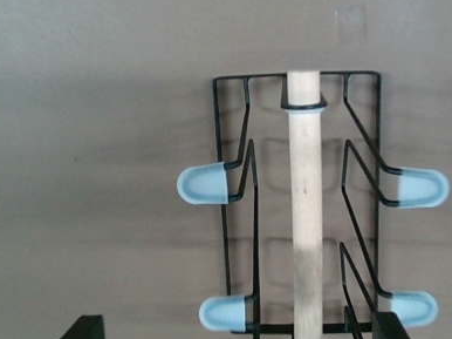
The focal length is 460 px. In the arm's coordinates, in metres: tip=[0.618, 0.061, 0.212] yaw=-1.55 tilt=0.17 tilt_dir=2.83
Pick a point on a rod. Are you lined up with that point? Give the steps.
Rod: at (303, 241)
Where the gripper would land: (271, 160)
Gap right in the image ≈ 0.023 m
Gap up in the image ≈ 0.012 m, ignoring height (the point only appears below the landing spot because of the viewpoint)
Image right, in the arm's axes = (cos(yaw), sin(yaw)) = (cos(-1.55), sin(-1.55)) = (0.021, -1.000)
Image up, in the arm's axes = (-sin(yaw), cos(yaw)) = (1.000, 0.021)
Move = gap right * image right + gap up * image up = 0.023 * (0.021, -1.000) + 0.012 * (1.000, 0.021) = (0.012, -0.023) m
Goal = tip + move = (0.618, 0.061) + (0.012, -0.023) = (0.630, 0.038) m
Distance to move = sqrt(0.012^2 + (-0.023)^2) = 0.026 m
Lined up (within 0.02 m)? 0.026 >= 0.02, so no
